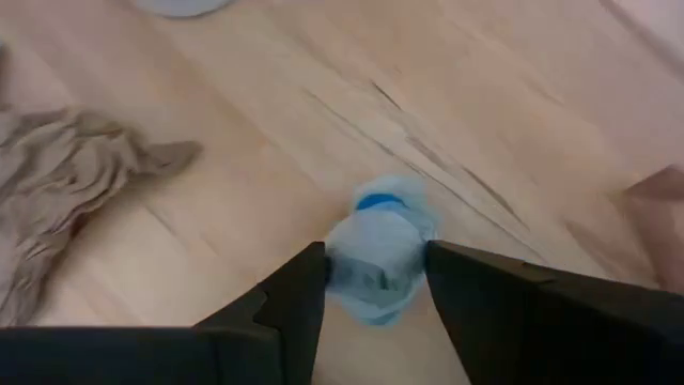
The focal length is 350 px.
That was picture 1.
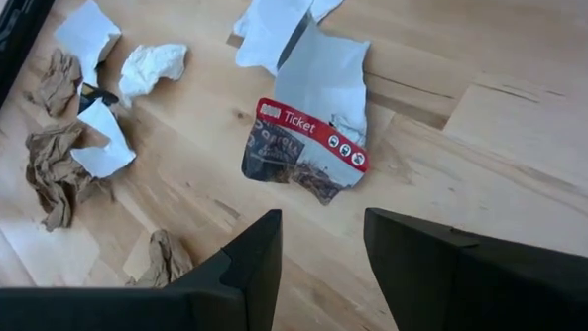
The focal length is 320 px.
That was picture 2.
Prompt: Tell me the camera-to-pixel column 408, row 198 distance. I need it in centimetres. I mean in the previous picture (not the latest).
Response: 13.4 centimeters

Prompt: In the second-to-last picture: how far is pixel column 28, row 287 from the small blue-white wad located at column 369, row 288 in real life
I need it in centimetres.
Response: 13.7 centimeters

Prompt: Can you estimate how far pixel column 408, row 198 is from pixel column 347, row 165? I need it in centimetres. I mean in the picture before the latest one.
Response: 2.7 centimeters

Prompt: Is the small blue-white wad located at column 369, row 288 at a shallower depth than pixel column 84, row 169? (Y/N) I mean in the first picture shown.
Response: Y

